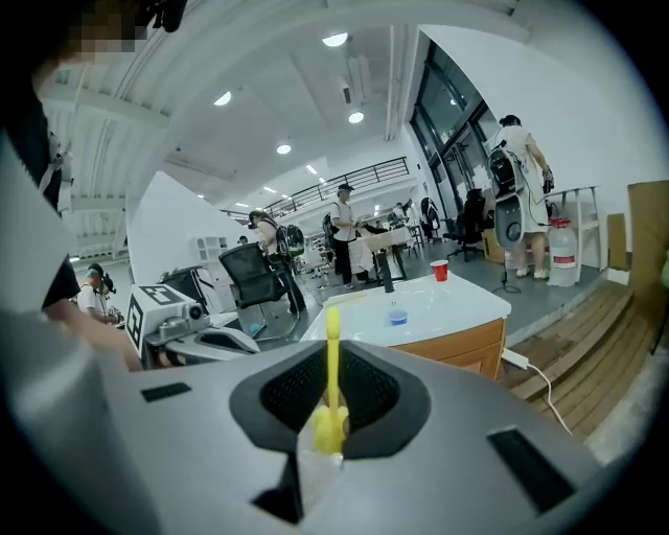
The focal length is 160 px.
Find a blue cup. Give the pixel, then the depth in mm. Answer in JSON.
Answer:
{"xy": [396, 315], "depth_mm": 494}

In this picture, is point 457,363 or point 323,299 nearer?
point 457,363

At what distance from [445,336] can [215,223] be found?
5112 mm

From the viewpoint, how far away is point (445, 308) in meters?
0.421

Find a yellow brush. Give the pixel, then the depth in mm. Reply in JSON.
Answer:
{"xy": [332, 377], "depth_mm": 98}

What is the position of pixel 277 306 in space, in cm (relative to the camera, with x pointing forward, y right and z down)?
(264.2, -102.3, 75.6)

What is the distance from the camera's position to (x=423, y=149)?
4.350m

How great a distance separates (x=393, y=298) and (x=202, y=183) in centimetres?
857.0

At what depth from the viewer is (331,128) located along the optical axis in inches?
204.81

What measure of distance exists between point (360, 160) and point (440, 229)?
13.982ft

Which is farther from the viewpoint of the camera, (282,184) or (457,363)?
(282,184)

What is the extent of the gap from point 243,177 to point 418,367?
8658 millimetres

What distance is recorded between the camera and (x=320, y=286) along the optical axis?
3.255 metres

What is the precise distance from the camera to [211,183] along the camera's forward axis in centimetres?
562.8

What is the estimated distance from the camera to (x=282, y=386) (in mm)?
64

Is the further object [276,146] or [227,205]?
[227,205]

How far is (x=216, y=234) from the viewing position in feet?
11.975

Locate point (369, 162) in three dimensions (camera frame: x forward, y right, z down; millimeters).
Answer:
(5903, 1425, -4264)

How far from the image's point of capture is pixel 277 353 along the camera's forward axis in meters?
0.080
